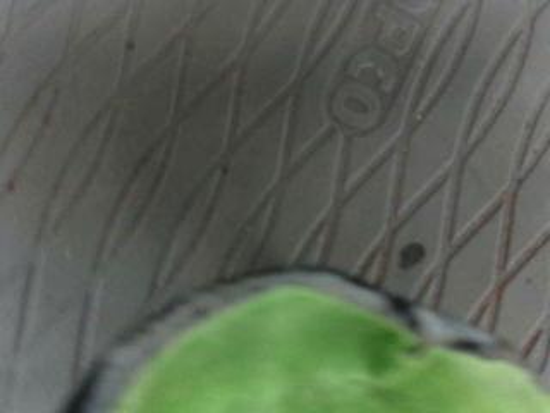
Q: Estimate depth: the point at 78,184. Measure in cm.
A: The depth is 8.5 centimeters.
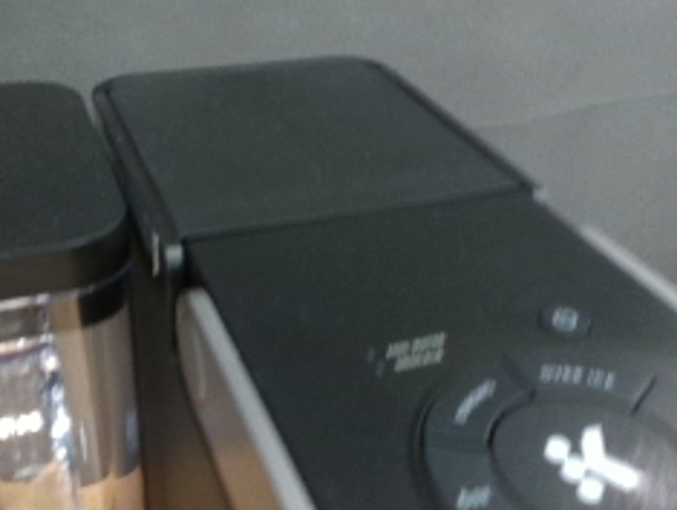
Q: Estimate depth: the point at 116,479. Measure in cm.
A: The depth is 28.3 centimeters.
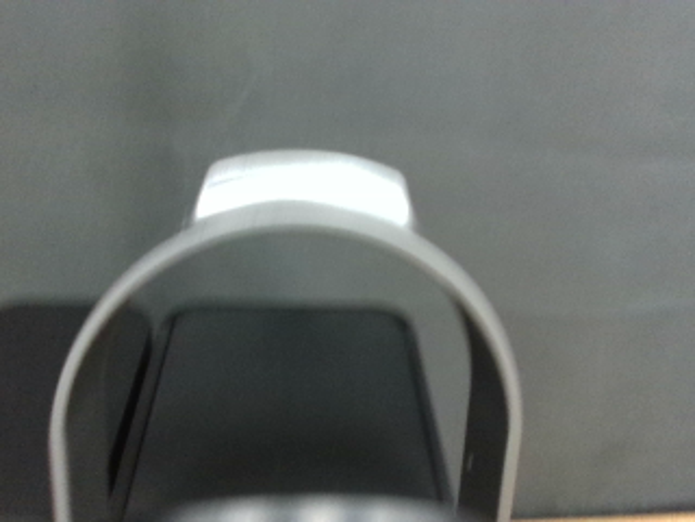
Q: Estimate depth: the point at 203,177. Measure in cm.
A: The depth is 43.7 centimeters.
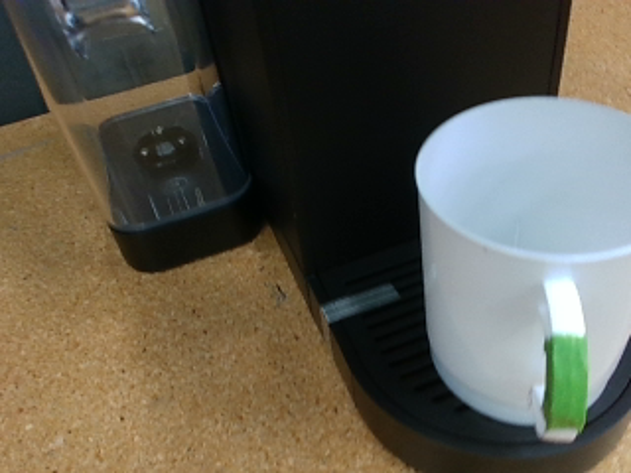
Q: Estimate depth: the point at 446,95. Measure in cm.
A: The depth is 22.9 centimeters.
